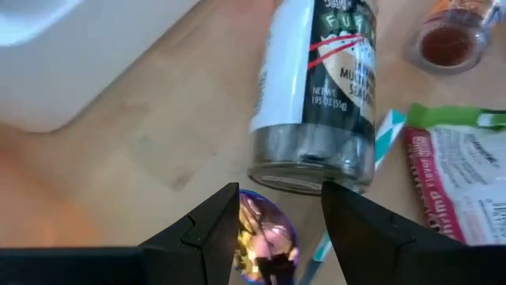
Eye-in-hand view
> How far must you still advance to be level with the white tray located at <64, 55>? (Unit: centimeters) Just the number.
3
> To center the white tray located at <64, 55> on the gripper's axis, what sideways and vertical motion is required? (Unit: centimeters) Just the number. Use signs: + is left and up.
10, 5
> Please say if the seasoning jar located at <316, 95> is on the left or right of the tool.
right
